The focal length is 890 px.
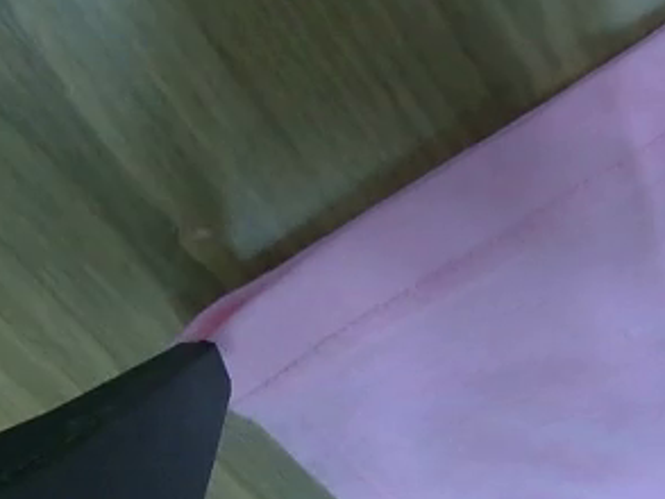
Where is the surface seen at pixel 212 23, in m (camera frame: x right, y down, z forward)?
(-0.018, -0.035, 0.144)

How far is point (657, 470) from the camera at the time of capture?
18.1cm

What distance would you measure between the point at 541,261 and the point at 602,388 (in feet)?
0.107

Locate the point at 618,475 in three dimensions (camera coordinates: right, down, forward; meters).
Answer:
(0.061, 0.049, 0.182)

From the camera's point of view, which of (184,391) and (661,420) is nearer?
(184,391)

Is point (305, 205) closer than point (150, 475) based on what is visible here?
No

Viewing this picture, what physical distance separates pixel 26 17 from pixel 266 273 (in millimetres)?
56

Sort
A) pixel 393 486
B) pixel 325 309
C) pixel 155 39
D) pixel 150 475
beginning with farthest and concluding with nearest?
pixel 393 486
pixel 325 309
pixel 155 39
pixel 150 475

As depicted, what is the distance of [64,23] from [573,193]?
87 mm

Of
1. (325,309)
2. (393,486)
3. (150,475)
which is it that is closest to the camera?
(150,475)

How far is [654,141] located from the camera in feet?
0.482

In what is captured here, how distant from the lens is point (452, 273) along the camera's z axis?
0.162 metres

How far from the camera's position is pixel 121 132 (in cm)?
15.4

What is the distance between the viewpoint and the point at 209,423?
0.150 m

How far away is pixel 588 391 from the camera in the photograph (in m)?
0.172

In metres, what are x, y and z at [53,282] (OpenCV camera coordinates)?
(-0.048, 0.006, 0.168)

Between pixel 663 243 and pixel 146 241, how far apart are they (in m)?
0.093

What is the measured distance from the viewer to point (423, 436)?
0.180 meters

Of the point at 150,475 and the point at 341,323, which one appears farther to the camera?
the point at 341,323

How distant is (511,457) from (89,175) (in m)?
0.098

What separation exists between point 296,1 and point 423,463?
97 millimetres

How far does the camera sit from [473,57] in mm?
143

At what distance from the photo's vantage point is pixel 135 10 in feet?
0.473
